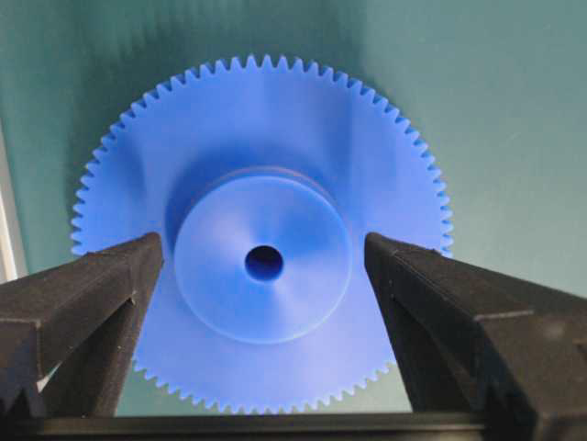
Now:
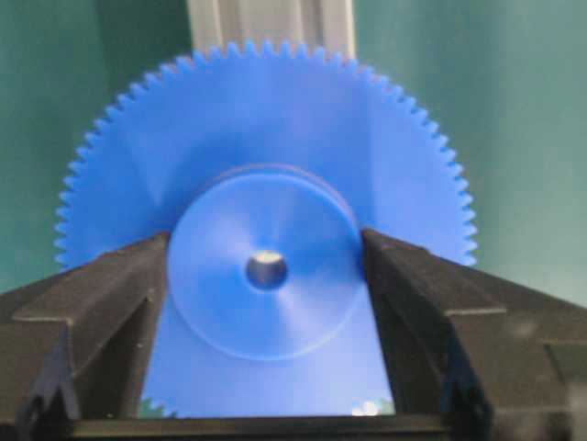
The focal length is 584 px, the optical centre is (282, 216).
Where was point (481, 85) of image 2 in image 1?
out of view
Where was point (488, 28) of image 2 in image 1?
out of view
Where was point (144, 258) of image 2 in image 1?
moved
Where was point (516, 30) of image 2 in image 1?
out of view
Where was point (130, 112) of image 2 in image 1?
moved
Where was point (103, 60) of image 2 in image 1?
out of view
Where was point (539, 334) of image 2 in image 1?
on the gripper
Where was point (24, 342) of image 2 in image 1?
on the gripper
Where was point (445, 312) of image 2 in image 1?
on the gripper
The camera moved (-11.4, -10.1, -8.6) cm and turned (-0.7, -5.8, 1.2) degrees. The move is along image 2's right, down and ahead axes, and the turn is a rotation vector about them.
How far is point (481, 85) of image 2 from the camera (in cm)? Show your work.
Match in image 1: out of view, so can't triangulate
Depth ≈ 24.4 cm
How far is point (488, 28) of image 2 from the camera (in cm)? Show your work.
Match in image 1: out of view, so can't triangulate
Depth ≈ 23.7 cm
